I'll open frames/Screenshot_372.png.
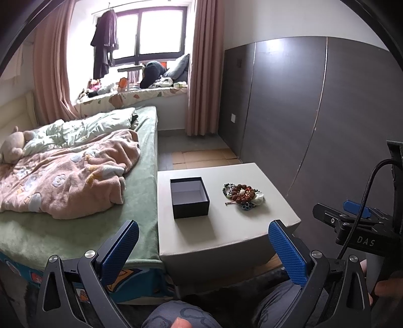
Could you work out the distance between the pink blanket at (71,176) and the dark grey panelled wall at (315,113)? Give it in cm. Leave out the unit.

114.5

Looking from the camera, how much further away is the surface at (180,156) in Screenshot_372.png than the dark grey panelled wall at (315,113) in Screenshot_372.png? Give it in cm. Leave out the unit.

97.8

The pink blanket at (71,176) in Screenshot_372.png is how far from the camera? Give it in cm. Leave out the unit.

41.2

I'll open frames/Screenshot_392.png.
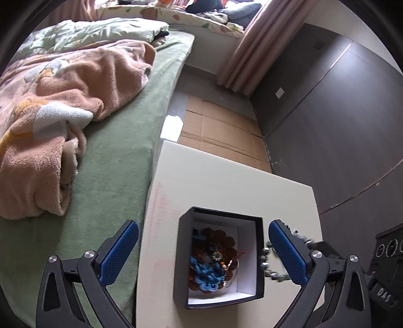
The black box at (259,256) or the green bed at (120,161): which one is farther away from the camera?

green bed

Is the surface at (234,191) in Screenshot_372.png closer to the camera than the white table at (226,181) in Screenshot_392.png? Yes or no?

no

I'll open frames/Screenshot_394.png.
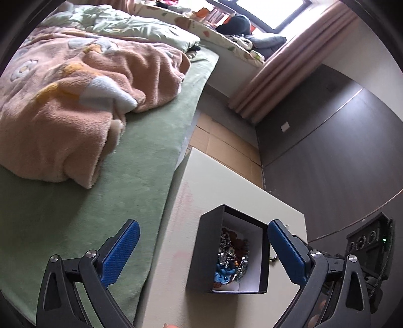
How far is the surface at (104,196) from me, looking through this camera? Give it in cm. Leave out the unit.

17.4

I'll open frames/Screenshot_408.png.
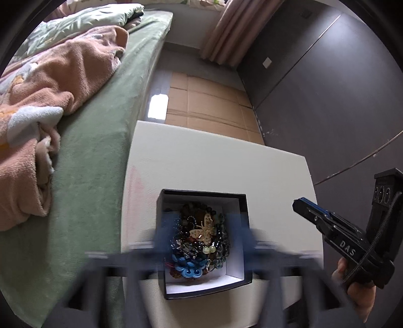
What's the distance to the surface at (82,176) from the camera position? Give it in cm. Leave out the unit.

17.1

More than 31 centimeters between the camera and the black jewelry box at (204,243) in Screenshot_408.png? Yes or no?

no

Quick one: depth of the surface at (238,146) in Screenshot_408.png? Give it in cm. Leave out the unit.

29.7

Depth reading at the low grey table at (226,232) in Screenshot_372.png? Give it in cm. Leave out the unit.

40.1

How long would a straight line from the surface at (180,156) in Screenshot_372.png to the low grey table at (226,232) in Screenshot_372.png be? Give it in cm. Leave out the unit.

128.1

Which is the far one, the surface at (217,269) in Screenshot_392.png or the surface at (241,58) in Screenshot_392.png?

surface at (241,58) in Screenshot_392.png

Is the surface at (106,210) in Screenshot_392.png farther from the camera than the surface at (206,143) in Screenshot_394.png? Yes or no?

no

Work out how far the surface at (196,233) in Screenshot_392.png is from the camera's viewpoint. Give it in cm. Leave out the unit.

18.5

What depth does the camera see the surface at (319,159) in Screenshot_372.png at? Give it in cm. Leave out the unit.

64.4

